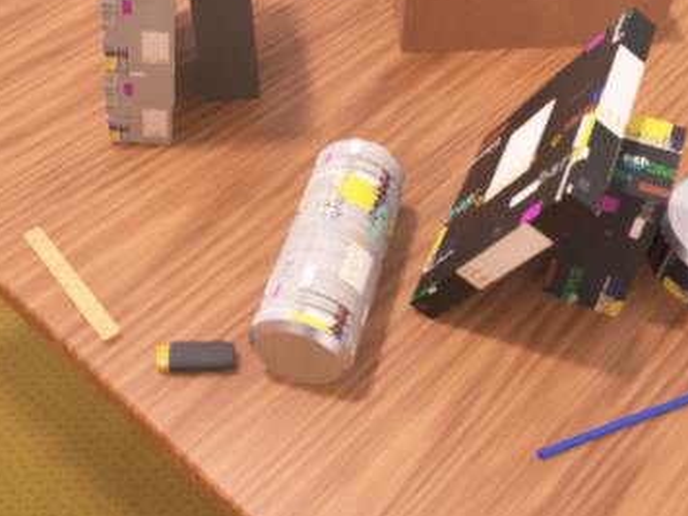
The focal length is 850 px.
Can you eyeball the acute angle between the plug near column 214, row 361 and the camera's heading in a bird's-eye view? ~88 degrees.
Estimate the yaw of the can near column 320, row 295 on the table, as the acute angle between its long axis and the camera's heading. ~14 degrees.
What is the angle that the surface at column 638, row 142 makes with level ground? ~0 degrees.
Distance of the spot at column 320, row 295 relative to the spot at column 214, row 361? ~7.0 cm.
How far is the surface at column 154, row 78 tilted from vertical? ~0 degrees.
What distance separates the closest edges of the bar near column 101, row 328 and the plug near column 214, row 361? ~2.4 cm.
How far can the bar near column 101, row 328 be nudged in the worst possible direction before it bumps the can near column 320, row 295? ~7.5 cm.
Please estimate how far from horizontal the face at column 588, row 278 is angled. ~90 degrees.
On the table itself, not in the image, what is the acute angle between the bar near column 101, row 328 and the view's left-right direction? ~51 degrees.
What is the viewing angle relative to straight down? ~39 degrees.
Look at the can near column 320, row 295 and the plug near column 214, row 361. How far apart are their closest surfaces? ~1.3 cm.
